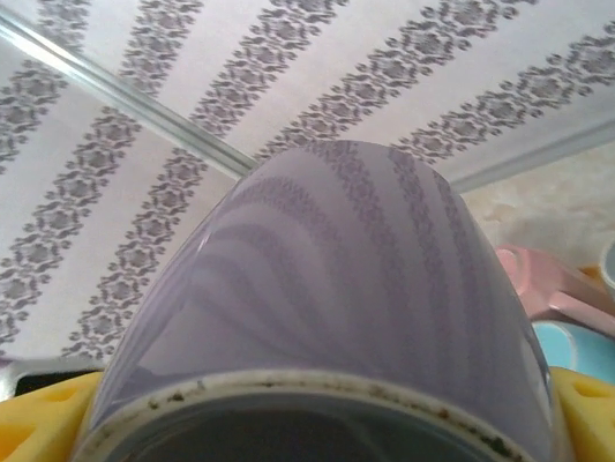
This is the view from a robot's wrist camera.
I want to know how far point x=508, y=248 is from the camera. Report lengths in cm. 39.1 cm
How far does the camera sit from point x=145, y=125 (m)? 0.815 m
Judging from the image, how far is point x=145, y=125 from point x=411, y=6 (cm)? 52.3 cm
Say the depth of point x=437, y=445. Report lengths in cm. 6.1 cm
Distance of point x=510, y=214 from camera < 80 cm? Yes
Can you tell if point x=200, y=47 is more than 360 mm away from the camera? Yes
